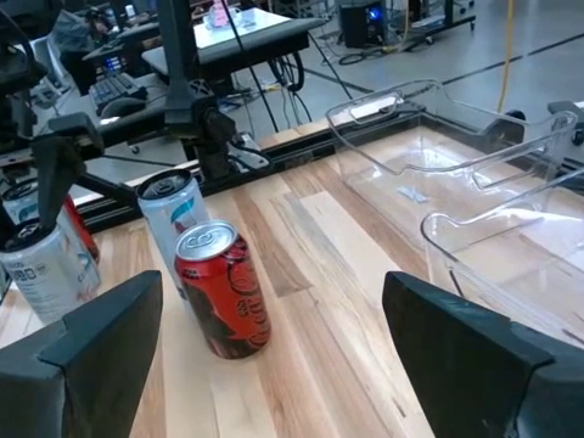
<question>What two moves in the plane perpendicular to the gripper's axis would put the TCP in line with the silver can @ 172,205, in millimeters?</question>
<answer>69 millimeters to the left; 54 millimeters down.</answer>
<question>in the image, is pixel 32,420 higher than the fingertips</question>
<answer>Nope.</answer>
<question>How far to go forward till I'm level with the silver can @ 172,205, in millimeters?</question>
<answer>238 millimeters.</answer>
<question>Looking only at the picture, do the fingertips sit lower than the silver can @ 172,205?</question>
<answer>Yep.</answer>
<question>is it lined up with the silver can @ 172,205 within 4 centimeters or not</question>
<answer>Nope.</answer>
